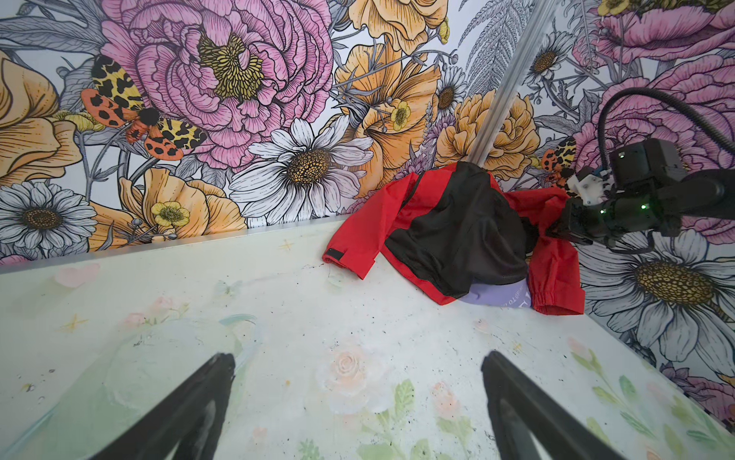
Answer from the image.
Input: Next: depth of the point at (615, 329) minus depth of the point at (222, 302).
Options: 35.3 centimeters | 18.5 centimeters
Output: 18.5 centimeters
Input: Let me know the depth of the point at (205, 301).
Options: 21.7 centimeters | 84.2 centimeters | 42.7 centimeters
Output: 42.7 centimeters
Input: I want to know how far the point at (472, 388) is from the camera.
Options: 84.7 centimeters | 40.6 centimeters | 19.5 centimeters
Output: 40.6 centimeters
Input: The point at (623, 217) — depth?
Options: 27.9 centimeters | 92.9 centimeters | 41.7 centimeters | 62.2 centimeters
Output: 41.7 centimeters
